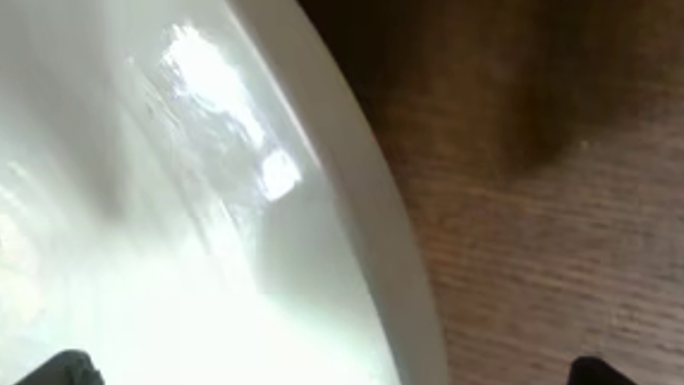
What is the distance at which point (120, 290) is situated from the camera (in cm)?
14.0

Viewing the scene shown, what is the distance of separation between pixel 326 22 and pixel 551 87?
0.037m

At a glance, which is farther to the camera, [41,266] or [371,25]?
[41,266]

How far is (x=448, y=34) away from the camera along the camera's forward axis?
0.386ft

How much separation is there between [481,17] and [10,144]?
0.281 feet

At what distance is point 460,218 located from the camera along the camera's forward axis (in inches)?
5.10

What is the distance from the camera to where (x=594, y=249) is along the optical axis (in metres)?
0.124

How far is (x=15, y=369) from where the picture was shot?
163 millimetres

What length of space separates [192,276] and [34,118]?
0.129 ft

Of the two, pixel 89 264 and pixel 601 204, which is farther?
pixel 89 264

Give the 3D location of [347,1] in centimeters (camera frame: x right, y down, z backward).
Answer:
(0.1, -3.0, -12.1)

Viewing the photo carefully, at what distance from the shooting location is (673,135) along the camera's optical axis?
112mm

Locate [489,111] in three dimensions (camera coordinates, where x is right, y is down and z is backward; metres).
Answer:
(0.023, -0.013, -0.120)

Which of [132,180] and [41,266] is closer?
[132,180]

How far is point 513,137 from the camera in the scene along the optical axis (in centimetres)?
12.1

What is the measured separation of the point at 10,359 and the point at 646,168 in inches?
5.04

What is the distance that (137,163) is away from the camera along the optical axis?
12.4cm

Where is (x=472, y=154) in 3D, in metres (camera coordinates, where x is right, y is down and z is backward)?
(0.021, -0.006, -0.124)

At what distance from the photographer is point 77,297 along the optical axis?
14.7 centimetres
